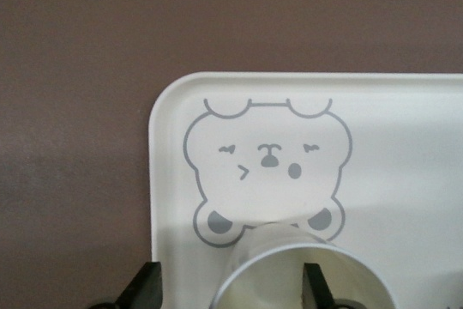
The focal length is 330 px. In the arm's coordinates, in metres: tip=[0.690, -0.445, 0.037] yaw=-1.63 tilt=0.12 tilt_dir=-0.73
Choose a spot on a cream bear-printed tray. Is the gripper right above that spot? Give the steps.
Cream bear-printed tray: at (399, 167)
Going straight down, the gripper lands at: (230, 264)
Gap right in the image ≈ 0.108 m
Gap up in the image ≈ 0.057 m
Image right, in the arm's axes = (cos(yaw), sin(yaw)) = (cos(-1.63), sin(-1.63)) = (-0.059, -0.998)
Image up, in the arm's axes = (-sin(yaw), cos(yaw)) = (0.998, -0.059)
Move = gap right × image right + gap up × image up = 0.108 × (-0.059, -0.998) + 0.057 × (0.998, -0.059) = (0.051, -0.111) m
New position = tip + move = (0.690, -0.445) + (0.051, -0.111) = (0.741, -0.556) m
Distance to move = √(0.051² + (-0.111)²) = 0.122 m
Lined up (within 0.02 m)? 0.122 ≥ 0.02, so no
